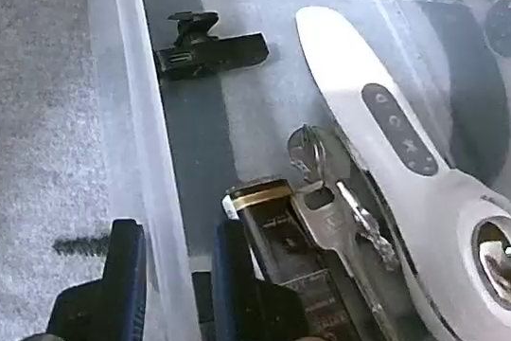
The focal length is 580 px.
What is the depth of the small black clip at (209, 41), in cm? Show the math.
Physical size ~ 2.3 cm
Edge pixels: (206, 11), (214, 73)
Apparent size = sqrt((214 - 206)**2 + (73 - 11)**2) = 63 px
Distance from the camera = focal length * physical size / apparent size = 580 * 2.3 / 63 = 21.2 cm
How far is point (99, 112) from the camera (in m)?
0.199
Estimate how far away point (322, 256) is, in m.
0.169
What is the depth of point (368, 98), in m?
0.201
